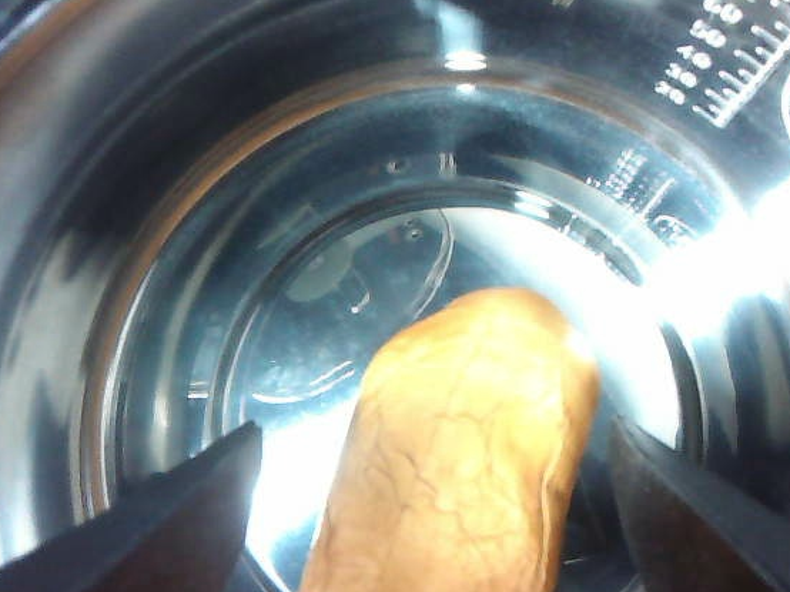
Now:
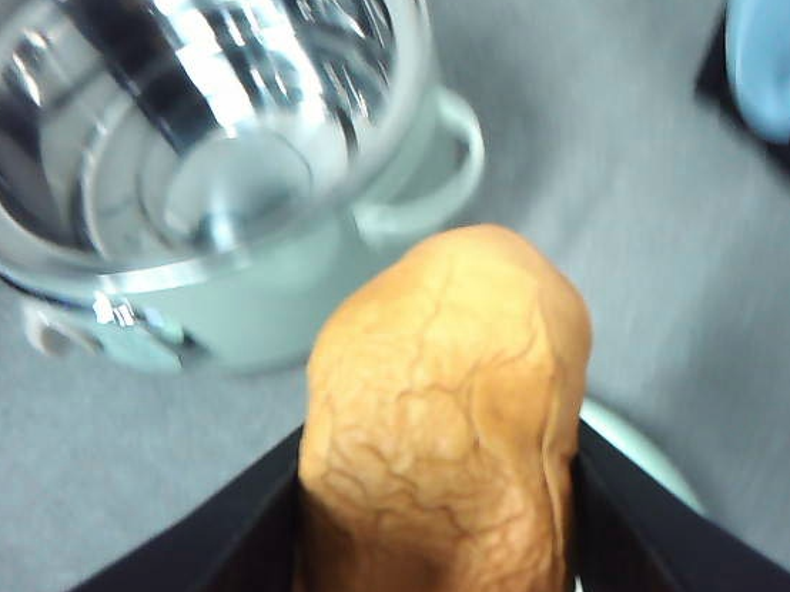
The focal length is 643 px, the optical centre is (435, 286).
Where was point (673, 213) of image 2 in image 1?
out of view
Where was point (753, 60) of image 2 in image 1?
out of view
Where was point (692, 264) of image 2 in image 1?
out of view
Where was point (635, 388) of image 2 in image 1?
out of view
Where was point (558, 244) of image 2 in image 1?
out of view
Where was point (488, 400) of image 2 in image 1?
moved
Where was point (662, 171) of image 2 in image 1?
out of view
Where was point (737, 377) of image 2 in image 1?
out of view
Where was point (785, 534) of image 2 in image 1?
out of view
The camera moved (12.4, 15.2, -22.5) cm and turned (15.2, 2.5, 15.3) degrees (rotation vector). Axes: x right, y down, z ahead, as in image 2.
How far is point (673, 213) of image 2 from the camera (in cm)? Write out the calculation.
Same point in image 1: out of view, so can't triangulate
Estimated depth ≈ 38.8 cm
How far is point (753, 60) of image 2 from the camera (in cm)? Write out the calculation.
Same point in image 1: out of view, so can't triangulate
Estimated depth ≈ 33.9 cm
